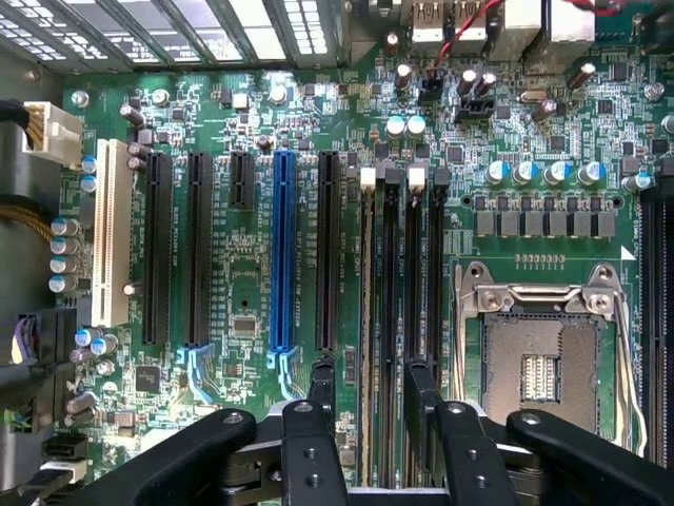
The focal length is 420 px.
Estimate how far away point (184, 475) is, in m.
0.09
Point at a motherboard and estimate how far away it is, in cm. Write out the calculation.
Pixel: (308, 215)
Edges: (62, 268), (639, 265)
Apparent size = √((639 − 62)² + (268 − 265)²) = 577 px
Real size ≈ 26.6 cm
Depth = focal length × real size ÷ apparent size = 420 × 26.6 ÷ 577 = 19.4 cm
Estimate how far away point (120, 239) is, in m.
0.19
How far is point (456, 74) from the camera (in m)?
0.19
